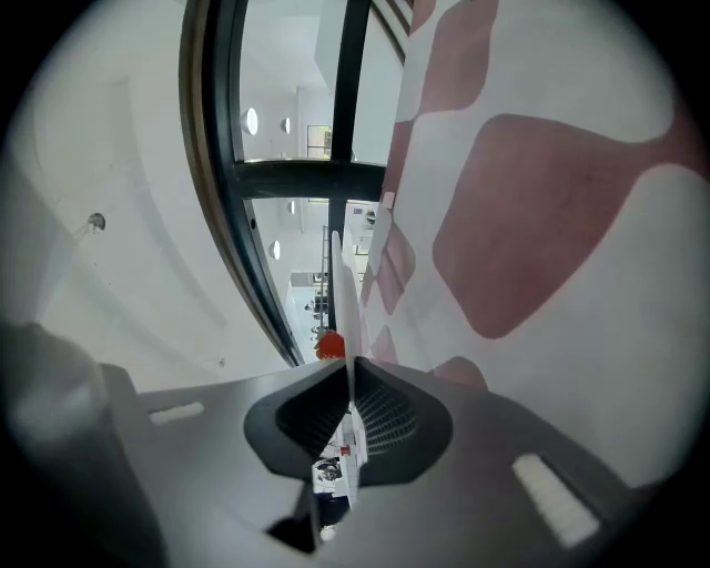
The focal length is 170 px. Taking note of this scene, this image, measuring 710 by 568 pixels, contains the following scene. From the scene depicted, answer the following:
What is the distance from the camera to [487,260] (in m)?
0.063

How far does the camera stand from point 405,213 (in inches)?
5.52

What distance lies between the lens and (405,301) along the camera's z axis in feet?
0.477

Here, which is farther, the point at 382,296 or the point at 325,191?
the point at 325,191

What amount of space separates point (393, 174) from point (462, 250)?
12.6cm

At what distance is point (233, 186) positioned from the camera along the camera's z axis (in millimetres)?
233

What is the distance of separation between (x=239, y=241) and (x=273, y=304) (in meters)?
0.231

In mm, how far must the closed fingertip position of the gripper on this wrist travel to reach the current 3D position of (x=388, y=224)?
143

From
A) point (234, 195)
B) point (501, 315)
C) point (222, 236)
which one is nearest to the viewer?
point (501, 315)

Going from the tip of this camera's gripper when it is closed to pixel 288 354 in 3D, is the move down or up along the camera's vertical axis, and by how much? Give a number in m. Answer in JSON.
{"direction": "down", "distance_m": 0.306}

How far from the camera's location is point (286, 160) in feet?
0.769

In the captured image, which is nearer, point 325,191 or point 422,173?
point 422,173

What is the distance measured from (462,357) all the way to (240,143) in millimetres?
390

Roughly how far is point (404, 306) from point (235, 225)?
335mm

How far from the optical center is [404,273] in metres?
0.147

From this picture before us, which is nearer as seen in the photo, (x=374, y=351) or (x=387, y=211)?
(x=387, y=211)

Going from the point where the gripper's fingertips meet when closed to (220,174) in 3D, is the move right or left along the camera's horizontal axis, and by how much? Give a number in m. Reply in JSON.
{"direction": "left", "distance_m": 0.222}

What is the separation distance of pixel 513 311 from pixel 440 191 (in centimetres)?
7.8

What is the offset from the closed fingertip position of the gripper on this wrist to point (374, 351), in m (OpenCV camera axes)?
(0.033, 0.057, 0.139)

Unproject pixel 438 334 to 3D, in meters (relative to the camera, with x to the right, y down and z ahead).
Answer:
(0.052, 0.035, 0.098)

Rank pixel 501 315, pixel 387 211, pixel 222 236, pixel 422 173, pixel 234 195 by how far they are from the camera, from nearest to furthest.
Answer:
1. pixel 501 315
2. pixel 422 173
3. pixel 387 211
4. pixel 234 195
5. pixel 222 236

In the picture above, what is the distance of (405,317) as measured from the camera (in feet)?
0.478

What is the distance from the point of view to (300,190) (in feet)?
0.885

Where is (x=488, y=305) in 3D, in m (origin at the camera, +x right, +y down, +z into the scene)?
(0.057, 0.011, 0.062)

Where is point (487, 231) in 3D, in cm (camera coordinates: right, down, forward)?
(5.7, -2.1, 6.2)

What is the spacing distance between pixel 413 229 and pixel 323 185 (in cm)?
21.4

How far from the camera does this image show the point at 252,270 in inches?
14.13
